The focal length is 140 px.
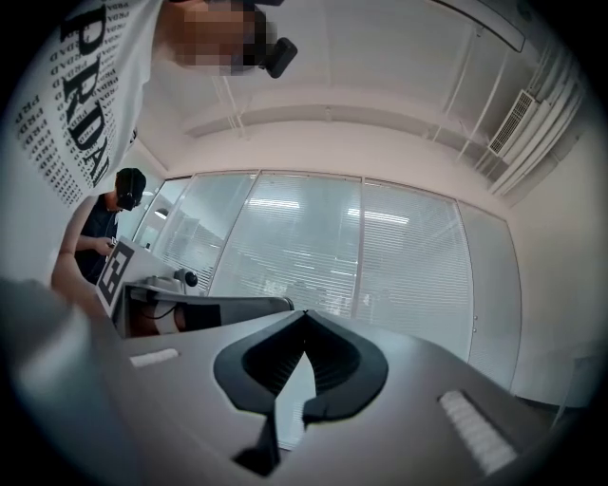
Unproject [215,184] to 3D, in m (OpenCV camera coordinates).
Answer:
(-1.129, -0.705, 1.576)

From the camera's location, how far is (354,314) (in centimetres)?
86.8

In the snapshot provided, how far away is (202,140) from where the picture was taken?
2217 millimetres

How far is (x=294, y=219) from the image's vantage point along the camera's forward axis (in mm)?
1228

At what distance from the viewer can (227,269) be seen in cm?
110.9

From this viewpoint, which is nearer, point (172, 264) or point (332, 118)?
point (172, 264)

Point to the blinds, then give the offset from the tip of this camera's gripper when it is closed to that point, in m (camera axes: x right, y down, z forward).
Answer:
(380, 248), offset (0.596, 0.009, 0.927)

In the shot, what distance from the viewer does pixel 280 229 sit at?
1.204 metres

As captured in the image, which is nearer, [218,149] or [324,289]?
[324,289]

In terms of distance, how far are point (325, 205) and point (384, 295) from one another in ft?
2.858

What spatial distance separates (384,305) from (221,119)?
3490 mm

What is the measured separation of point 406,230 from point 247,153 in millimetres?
2110

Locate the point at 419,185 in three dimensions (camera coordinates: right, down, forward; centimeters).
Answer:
(122.2, -58.3, 122.9)

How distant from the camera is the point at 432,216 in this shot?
1.084 metres

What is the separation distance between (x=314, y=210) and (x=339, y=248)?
0.408 metres

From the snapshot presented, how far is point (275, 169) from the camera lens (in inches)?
58.75

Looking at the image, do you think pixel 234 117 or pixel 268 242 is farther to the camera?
pixel 234 117

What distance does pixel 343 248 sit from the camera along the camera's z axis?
3.522 ft
